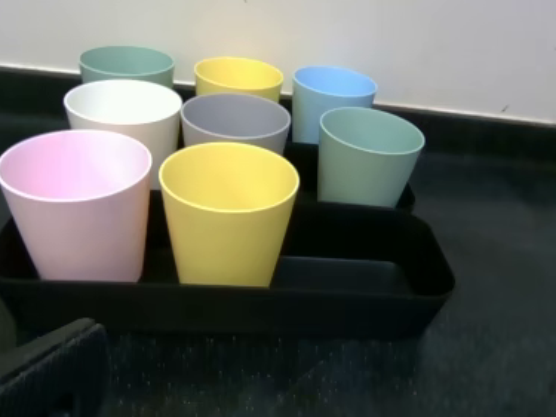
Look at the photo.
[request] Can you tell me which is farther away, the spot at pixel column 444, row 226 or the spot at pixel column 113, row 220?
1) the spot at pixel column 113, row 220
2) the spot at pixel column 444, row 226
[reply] 2
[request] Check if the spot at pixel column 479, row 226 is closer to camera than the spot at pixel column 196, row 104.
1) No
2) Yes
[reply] 1
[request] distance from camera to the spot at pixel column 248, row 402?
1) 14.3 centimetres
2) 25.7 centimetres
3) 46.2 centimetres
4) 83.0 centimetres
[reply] 2
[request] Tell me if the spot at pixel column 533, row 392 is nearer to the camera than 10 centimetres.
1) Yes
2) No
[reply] 2
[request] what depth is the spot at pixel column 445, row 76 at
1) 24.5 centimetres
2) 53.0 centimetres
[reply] 2
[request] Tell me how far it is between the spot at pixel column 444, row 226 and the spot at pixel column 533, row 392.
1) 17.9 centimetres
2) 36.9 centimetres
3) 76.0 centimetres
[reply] 1
